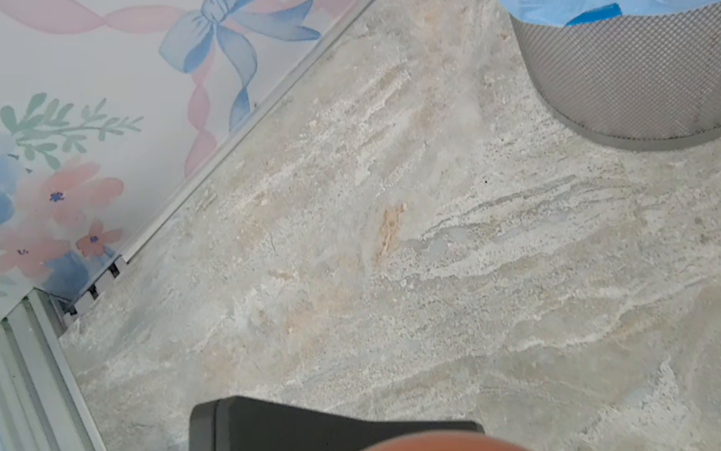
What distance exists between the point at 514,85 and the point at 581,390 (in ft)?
0.84

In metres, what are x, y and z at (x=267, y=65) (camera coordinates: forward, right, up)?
(0.667, -0.103, 0.170)

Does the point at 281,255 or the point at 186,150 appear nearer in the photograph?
the point at 281,255

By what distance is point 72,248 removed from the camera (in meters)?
0.65

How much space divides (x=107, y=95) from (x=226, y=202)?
144 millimetres

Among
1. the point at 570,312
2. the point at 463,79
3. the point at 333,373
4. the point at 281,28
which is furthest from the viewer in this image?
the point at 281,28

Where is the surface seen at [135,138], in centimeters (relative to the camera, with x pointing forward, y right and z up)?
(62.2, -22.9, 8.4)

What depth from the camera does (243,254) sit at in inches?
21.90

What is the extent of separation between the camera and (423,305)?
0.46 metres

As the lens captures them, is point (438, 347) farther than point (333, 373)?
No

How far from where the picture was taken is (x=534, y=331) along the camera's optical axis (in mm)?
412

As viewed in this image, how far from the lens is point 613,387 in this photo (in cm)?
37.4

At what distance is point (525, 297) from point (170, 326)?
0.33 meters

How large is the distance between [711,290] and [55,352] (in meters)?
0.60

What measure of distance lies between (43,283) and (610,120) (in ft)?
1.95

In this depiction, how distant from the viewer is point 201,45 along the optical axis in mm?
606

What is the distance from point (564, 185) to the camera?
1.460ft

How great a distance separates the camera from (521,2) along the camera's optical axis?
29.5 cm

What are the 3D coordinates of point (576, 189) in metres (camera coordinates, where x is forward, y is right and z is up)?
(0.439, 0.174, 0.027)

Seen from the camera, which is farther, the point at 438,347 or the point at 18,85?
the point at 18,85

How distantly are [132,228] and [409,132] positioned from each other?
35.0cm

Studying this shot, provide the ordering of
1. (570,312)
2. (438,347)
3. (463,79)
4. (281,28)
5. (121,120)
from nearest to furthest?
(570,312)
(438,347)
(463,79)
(121,120)
(281,28)

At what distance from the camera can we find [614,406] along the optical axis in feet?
1.21
